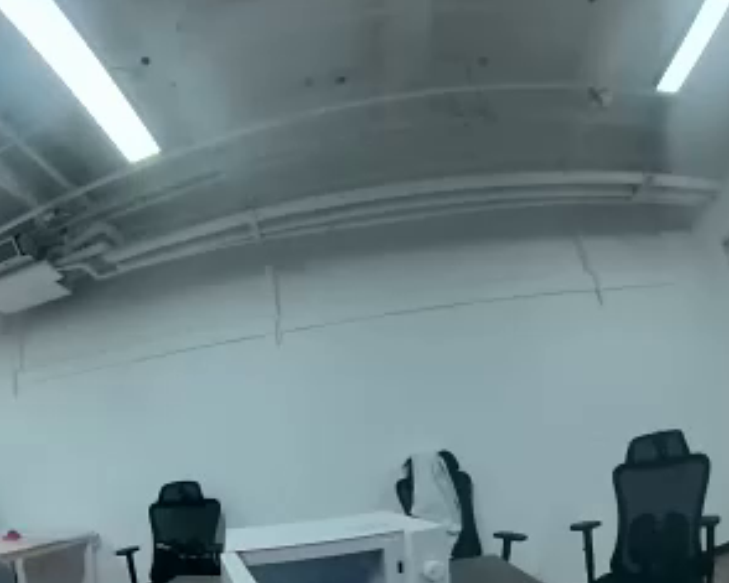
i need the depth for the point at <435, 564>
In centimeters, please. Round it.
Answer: 61 cm, roughly.
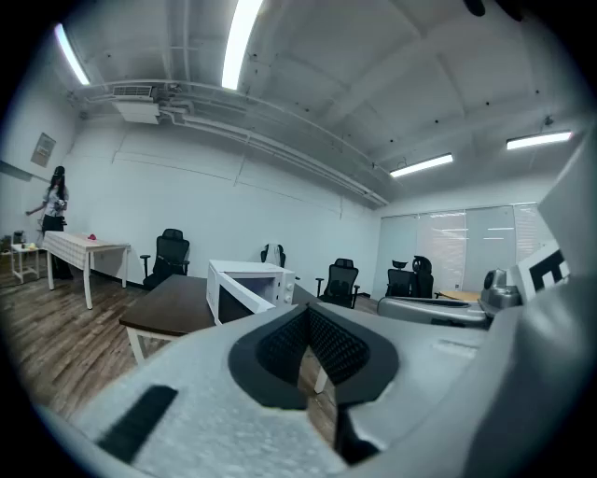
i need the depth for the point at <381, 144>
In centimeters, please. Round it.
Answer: 263 cm, roughly.
